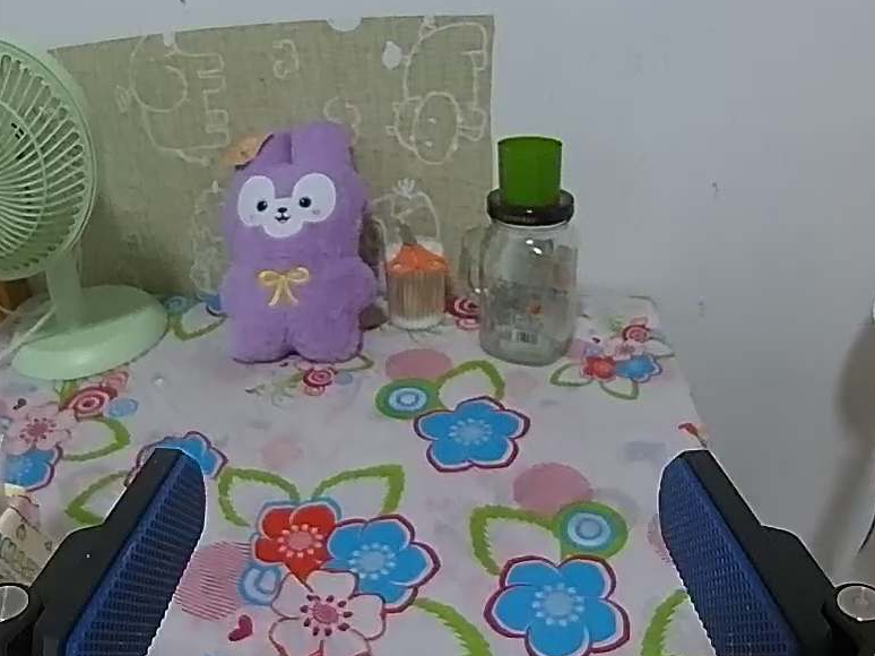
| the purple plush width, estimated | 11.7 cm |
